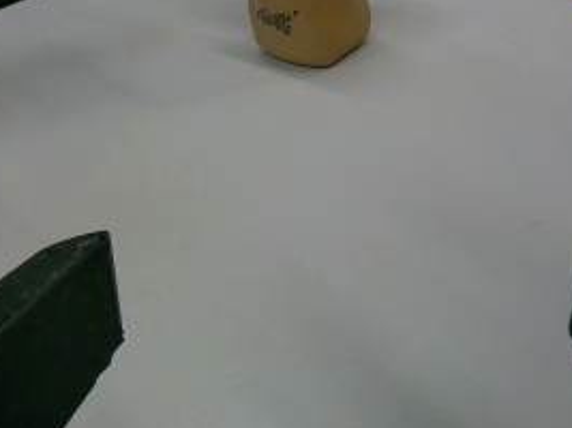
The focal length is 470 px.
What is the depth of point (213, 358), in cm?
17.4
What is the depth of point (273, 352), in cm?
17.2
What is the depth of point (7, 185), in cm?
27.3
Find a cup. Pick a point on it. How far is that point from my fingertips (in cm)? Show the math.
Where the fingertips would meet: at (338, 243), depth ≈ 11.2 cm
Cup: at (309, 11), depth ≈ 28.7 cm
Ahead = object depth − fingertip depth = 28.7 − 11.2 = 17.5 cm
Right of the fingertips ≈ -0.4 cm
Down from the fingertips ≈ -13.3 cm
Total distance = √(ahead² + right² + down²) = √(17.5² + (-0.4)² + (-13.3)²) = 22.0 cm
